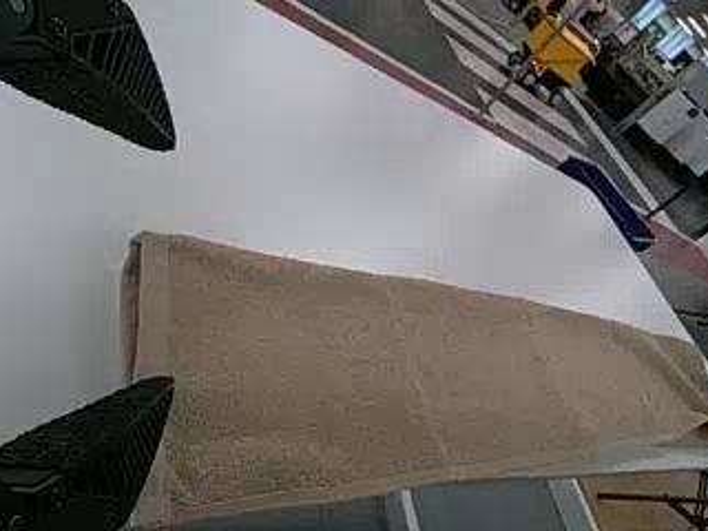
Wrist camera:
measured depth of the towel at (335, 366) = 0.33 m.
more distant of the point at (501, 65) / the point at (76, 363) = The point at (501, 65).
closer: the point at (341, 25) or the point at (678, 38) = The point at (341, 25).
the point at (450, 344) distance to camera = 0.41 m.
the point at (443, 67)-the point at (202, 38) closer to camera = The point at (202, 38).
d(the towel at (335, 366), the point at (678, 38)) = 8.79 m.
